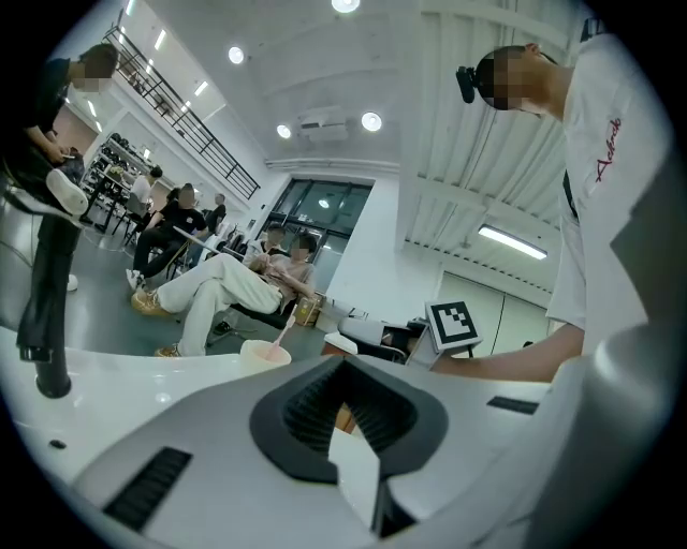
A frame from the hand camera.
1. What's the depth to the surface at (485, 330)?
2.77 m
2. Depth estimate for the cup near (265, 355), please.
0.26 m
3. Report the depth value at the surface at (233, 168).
4.30 m
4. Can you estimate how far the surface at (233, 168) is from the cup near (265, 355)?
6.49 m
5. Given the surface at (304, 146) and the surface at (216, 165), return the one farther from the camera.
the surface at (304, 146)
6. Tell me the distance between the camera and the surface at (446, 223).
2.41 m
